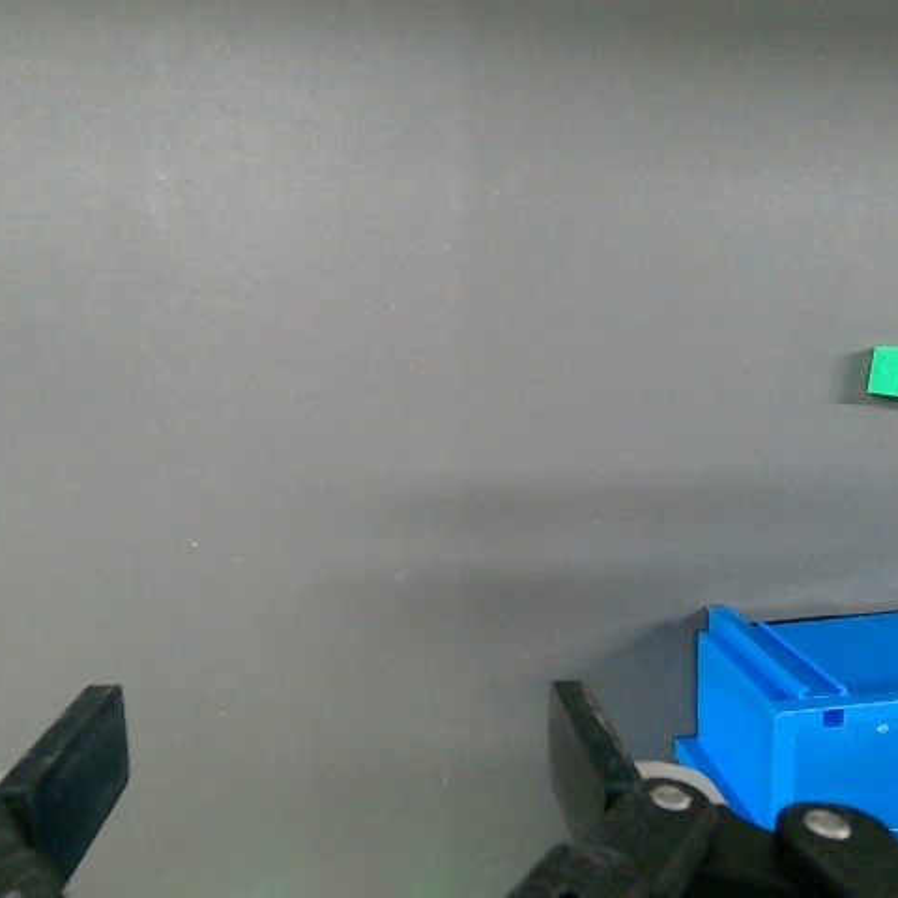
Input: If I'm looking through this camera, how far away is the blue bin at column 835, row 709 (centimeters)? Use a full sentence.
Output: In this image, the depth of the blue bin is roughly 43.3 cm.
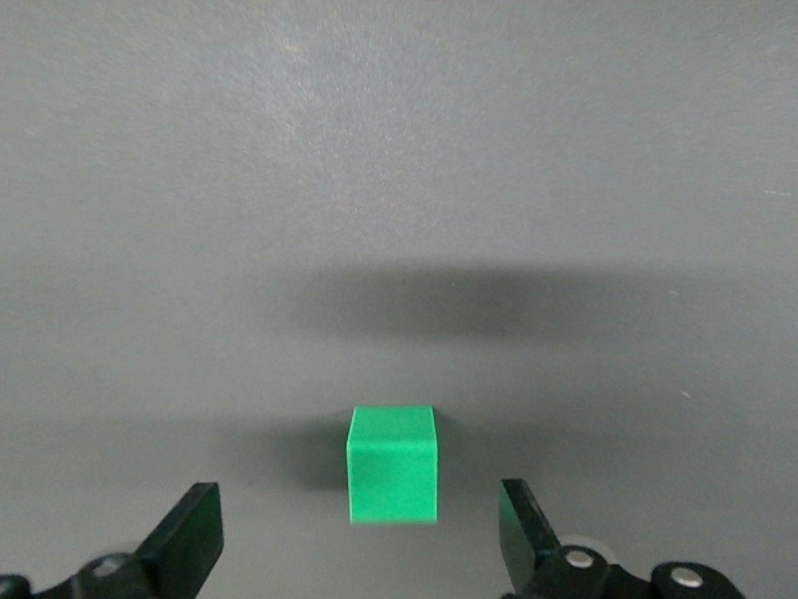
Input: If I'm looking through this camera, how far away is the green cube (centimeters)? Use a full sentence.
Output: In this image, the depth of the green cube is roughly 19.2 cm.
